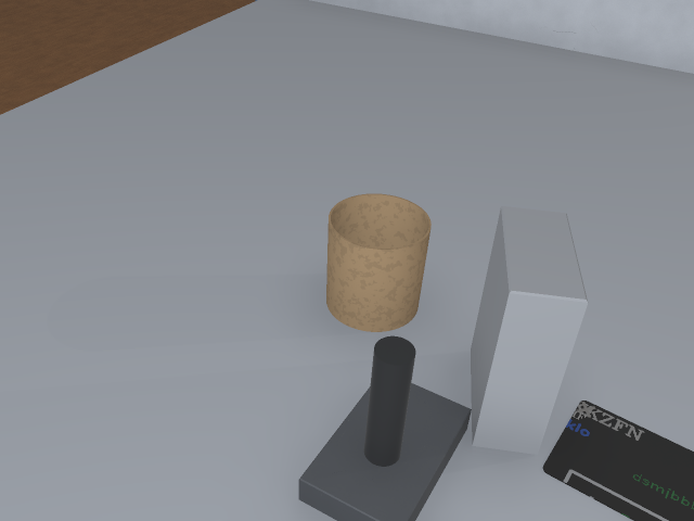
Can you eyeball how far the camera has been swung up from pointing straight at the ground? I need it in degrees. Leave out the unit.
54

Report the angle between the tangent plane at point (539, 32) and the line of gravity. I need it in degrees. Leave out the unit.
0

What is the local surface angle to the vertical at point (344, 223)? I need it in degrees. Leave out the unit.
1

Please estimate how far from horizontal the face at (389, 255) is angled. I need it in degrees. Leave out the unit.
90

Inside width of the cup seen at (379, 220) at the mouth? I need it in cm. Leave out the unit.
5.3

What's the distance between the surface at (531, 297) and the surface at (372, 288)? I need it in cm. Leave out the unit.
11.3

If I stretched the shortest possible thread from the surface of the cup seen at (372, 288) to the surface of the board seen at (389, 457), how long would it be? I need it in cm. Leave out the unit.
4.3

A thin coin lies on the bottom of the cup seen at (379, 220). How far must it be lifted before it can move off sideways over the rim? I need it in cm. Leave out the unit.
4.8

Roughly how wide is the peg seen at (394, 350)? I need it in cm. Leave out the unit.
1.6

